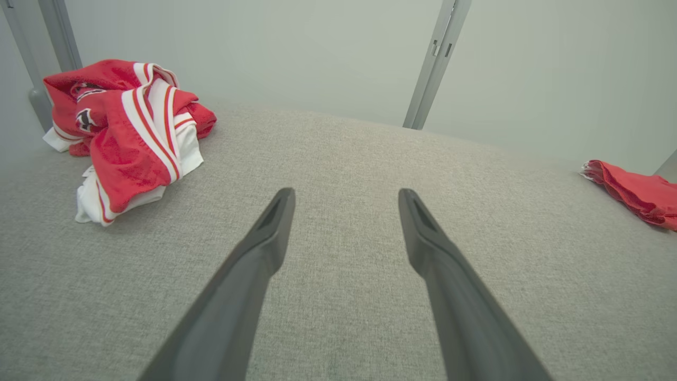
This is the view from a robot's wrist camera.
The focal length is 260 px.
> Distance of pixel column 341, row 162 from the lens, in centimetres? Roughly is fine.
Estimated at 31 cm.
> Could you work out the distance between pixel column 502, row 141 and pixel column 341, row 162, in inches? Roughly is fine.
roughly 24 in
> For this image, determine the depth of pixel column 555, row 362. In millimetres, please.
It's 175 mm away.
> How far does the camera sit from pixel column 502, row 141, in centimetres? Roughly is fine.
72 cm from the camera.
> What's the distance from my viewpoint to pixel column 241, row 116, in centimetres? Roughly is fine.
About 37 cm from the camera.
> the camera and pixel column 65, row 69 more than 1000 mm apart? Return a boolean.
false
